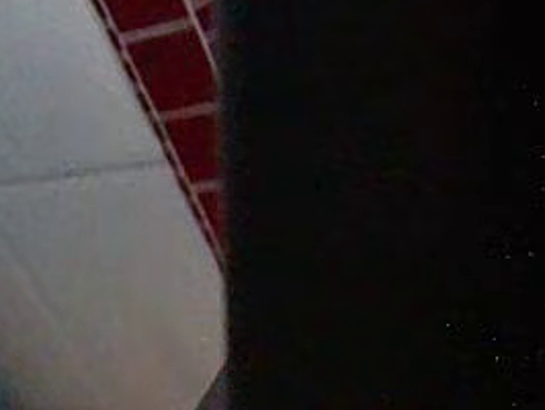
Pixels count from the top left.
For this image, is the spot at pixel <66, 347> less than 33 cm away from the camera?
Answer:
no
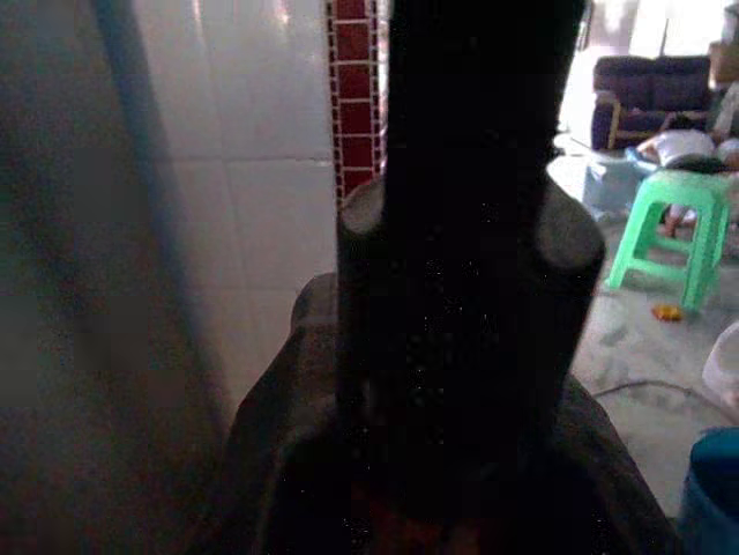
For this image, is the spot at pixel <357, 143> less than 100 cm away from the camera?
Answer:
yes
